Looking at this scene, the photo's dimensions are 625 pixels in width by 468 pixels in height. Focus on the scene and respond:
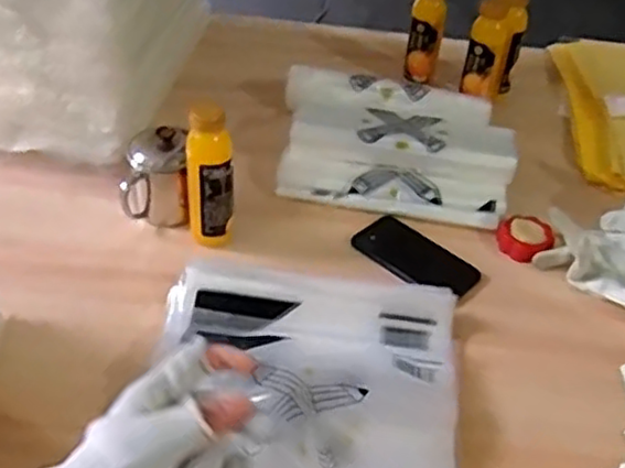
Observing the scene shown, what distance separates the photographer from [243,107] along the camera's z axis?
1086mm

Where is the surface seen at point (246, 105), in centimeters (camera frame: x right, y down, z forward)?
(-9.6, -18.7, 109.5)

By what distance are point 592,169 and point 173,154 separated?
1.892 ft

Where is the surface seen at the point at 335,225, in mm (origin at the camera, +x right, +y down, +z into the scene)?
(29, -11, 932)

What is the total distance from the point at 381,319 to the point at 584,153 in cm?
46.0

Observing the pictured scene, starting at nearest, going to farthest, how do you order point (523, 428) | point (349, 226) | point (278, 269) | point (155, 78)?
point (523, 428) → point (278, 269) → point (349, 226) → point (155, 78)

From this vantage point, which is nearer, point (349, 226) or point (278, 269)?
point (278, 269)

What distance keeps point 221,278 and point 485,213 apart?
0.342m

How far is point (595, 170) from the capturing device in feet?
3.416

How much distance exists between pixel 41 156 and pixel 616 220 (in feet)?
2.398

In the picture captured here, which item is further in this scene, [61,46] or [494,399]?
[61,46]

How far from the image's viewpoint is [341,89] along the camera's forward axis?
41.64 inches

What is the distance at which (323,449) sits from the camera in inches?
24.31

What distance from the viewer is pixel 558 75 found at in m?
1.224

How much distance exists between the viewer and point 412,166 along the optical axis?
943 mm

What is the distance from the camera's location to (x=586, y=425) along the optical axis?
72.4 cm

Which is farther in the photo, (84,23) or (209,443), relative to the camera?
(84,23)

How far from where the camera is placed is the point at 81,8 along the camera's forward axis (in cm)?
83.0

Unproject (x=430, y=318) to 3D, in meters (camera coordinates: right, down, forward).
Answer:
(0.126, 0.091, 0.802)

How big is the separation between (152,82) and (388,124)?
0.322 meters

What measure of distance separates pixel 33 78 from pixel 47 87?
19mm

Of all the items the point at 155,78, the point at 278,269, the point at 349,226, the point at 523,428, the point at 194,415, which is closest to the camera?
the point at 194,415

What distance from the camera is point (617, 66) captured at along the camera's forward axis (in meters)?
1.214
